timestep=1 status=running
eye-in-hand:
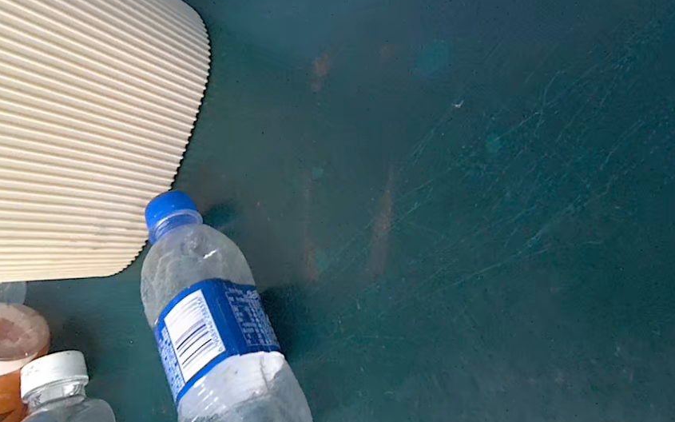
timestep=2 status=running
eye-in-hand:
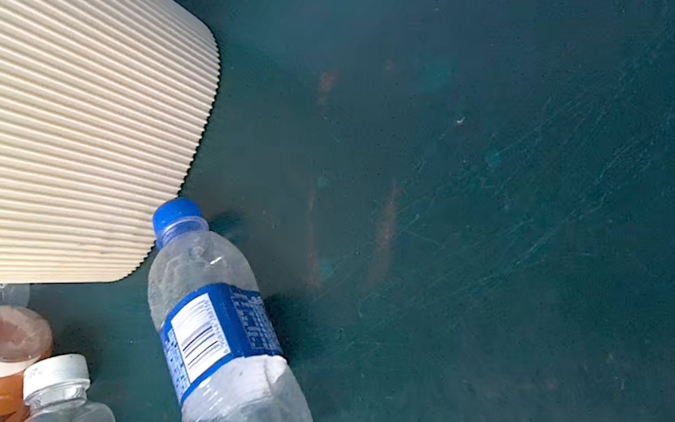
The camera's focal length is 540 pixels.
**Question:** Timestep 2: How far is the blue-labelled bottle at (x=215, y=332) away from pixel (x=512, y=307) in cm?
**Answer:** ~14.0cm

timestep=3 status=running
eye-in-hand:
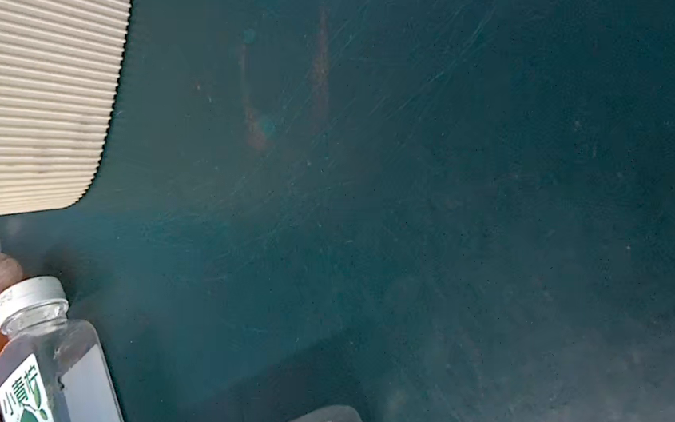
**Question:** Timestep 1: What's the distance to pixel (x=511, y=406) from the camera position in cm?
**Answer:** ~23.7cm

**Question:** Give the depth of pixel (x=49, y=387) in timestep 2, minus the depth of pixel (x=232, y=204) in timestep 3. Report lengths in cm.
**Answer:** 7.6cm

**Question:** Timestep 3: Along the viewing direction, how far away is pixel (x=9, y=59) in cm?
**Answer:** ~26.9cm

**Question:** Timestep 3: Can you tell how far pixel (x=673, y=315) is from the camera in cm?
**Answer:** ~17.3cm

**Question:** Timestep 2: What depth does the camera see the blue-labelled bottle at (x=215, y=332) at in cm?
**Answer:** ~27.0cm

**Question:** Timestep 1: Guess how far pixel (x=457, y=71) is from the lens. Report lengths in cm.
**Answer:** ~26.4cm

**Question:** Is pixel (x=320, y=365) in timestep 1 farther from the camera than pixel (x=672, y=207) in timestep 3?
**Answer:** Yes

